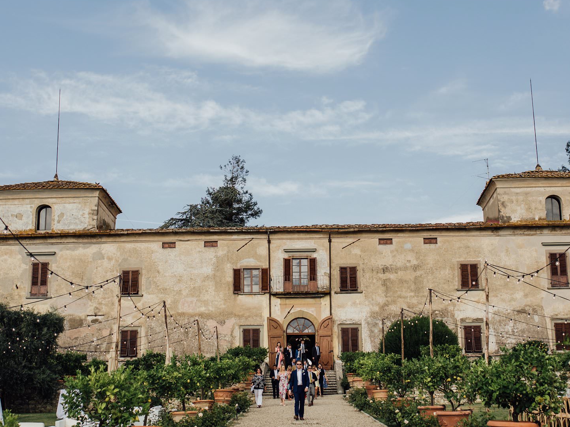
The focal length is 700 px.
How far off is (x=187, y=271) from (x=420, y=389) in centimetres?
1756

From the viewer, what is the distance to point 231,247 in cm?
3118

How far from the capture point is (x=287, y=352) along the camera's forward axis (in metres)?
28.9

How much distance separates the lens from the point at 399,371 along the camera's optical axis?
1870cm

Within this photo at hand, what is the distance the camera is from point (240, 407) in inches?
769

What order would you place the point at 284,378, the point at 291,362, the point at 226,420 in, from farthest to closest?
the point at 291,362 → the point at 284,378 → the point at 226,420

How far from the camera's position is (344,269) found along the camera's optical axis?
3070cm

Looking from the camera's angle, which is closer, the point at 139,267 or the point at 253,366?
the point at 253,366

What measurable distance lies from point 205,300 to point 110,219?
25.0 ft

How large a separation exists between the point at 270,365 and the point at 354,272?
535cm

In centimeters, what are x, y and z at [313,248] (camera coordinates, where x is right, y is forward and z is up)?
(125, 3111, -153)

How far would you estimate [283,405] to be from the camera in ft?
71.0

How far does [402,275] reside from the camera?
3046 cm

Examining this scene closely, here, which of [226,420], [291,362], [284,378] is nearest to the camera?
[226,420]

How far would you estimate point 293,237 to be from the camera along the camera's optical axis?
102 feet

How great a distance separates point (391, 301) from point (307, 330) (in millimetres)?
3822

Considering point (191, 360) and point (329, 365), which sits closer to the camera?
point (191, 360)

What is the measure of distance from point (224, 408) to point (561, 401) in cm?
923

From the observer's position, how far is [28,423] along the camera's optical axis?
12.3 meters

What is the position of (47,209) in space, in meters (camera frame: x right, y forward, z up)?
(-10.90, 32.71, 0.19)

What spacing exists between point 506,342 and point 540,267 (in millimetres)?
3563

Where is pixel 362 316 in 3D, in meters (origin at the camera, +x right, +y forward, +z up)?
(3.34, 30.24, -4.43)

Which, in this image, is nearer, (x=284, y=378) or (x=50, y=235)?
(x=284, y=378)
